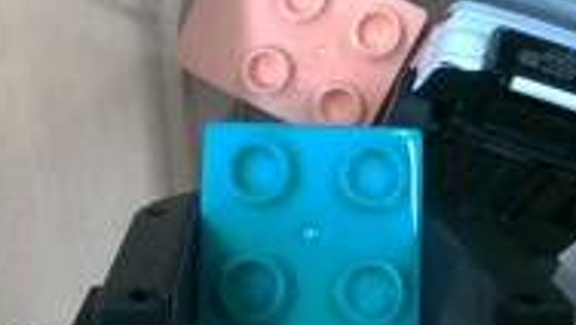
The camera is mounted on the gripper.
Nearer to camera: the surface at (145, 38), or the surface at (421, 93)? surface at (421, 93)
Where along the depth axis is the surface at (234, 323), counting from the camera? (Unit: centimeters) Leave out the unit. 9.5
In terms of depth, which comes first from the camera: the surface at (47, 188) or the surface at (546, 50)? surface at (546, 50)
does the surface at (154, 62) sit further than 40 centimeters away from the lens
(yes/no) no
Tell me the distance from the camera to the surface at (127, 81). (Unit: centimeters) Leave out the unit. 16.4
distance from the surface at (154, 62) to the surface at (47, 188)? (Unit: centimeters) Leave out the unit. 4.3
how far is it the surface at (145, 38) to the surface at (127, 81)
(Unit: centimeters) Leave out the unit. 1.1
